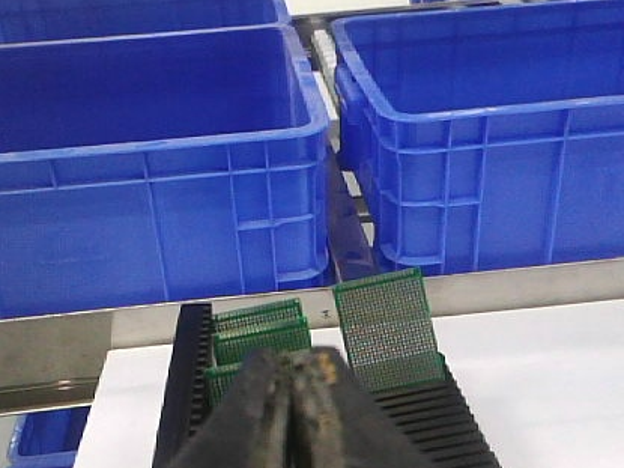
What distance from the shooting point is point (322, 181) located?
60.0 cm

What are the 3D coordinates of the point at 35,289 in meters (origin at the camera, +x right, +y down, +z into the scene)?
(-0.230, 0.046, 0.608)

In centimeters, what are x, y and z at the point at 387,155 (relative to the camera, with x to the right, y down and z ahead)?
(6.1, -6.4, 60.5)

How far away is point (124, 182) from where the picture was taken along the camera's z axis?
1.852ft

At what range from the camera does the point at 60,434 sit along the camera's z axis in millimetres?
1118

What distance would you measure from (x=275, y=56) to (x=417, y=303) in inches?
17.10

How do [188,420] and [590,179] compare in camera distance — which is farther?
[590,179]

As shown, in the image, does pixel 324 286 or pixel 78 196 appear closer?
pixel 78 196

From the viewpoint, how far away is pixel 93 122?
33.20 inches

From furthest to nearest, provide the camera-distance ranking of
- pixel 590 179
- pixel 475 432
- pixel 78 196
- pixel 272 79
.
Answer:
pixel 272 79 > pixel 590 179 > pixel 78 196 > pixel 475 432

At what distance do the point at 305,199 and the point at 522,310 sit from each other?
0.677ft

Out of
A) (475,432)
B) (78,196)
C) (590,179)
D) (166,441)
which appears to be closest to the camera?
(166,441)

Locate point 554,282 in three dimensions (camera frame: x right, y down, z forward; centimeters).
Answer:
(20.8, 4.1, 64.4)

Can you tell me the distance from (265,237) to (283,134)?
0.307 ft

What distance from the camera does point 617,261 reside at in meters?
0.643

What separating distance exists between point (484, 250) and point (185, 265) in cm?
25.4

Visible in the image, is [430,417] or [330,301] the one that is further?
[330,301]

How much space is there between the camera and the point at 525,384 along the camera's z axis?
0.528 meters

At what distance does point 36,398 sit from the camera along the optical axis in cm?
65.1

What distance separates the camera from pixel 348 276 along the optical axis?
2.064 feet

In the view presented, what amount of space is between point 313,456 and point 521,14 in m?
0.830

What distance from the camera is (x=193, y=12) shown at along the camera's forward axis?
108.7cm

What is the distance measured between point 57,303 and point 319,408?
0.565 meters
